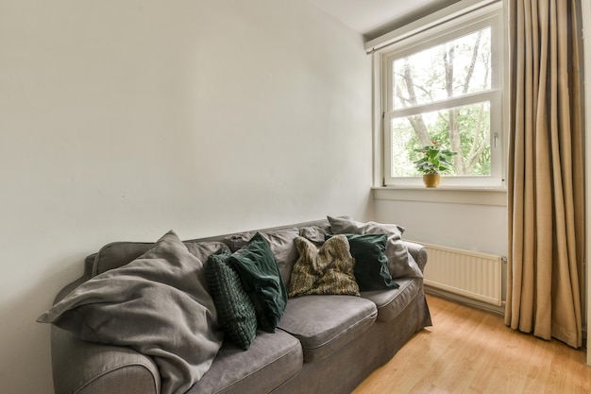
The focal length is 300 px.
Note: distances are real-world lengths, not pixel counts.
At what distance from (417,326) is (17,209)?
2451 millimetres

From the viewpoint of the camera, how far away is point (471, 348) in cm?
200

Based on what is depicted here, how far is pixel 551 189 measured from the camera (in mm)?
2047

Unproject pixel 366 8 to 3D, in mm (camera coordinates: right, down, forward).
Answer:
(645, -1700, 2711)

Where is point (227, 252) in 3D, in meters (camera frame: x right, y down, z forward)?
(-0.37, 0.30, 1.61)

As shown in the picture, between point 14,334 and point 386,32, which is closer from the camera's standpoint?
point 14,334

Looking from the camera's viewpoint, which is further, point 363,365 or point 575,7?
point 575,7

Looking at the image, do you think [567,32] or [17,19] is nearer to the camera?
[17,19]

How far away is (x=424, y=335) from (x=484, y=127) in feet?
6.03

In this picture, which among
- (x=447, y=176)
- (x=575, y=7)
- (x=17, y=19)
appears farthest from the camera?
(x=447, y=176)

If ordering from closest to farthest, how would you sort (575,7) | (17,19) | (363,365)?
(17,19)
(363,365)
(575,7)

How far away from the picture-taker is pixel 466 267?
8.49 feet

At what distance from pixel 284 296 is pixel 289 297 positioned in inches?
7.0

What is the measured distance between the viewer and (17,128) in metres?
1.32

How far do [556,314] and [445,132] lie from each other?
1.68 meters

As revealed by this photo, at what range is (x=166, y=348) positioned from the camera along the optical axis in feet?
3.27

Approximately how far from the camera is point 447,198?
276 centimetres

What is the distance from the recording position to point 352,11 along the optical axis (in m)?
2.75

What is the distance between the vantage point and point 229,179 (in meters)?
2.07

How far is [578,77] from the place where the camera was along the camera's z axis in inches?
77.9

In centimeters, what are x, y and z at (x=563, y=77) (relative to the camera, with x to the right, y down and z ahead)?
(175, -79, 196)

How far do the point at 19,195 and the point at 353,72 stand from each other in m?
2.79

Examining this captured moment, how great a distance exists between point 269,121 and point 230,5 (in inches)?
32.1
